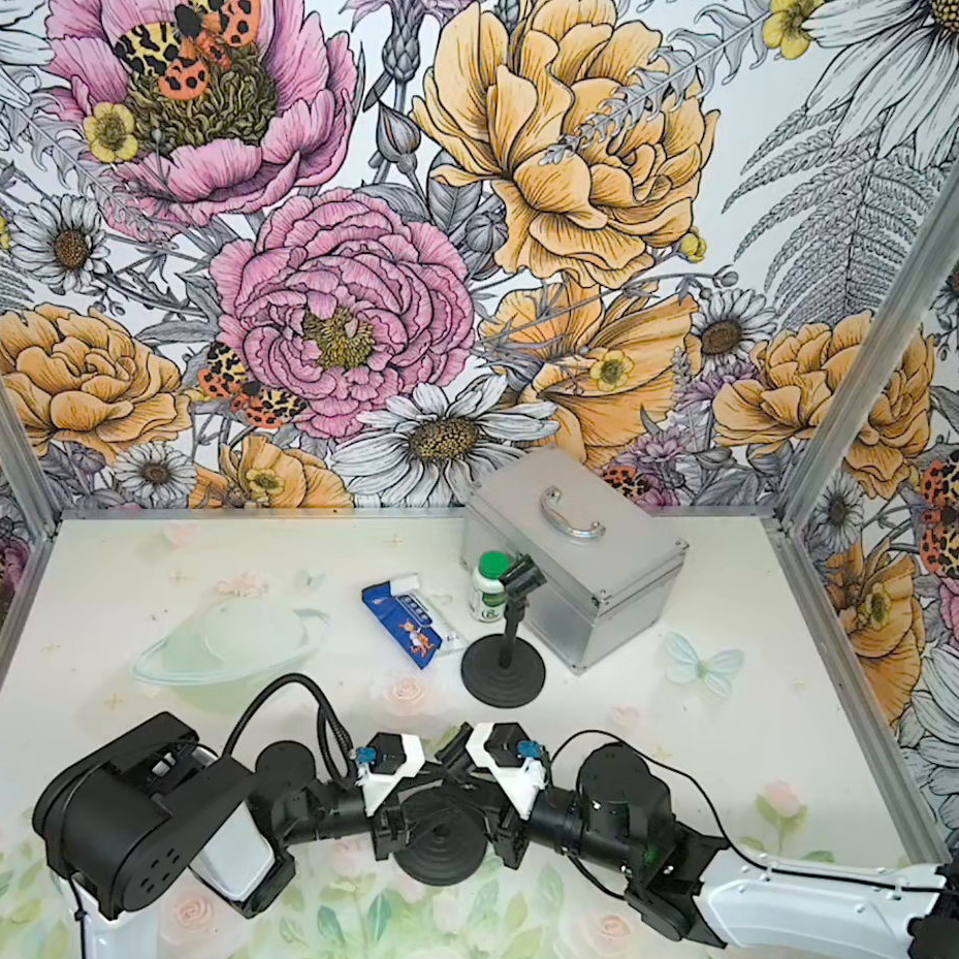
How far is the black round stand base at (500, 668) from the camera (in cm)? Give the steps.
Edges: (458, 668), (543, 668)
Real size ≈ 11.2 cm
Apparent size = 543 - 458 = 85 px
Focal length ≈ 780 px
Depth = focal length · real size / apparent size = 780 · 11.2 / 85 = 102.8 cm
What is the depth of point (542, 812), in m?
0.722
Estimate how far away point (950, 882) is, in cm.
48.6
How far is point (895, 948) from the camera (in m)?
0.483
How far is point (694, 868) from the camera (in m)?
0.640
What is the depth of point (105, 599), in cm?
113.8
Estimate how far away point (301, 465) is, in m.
1.207
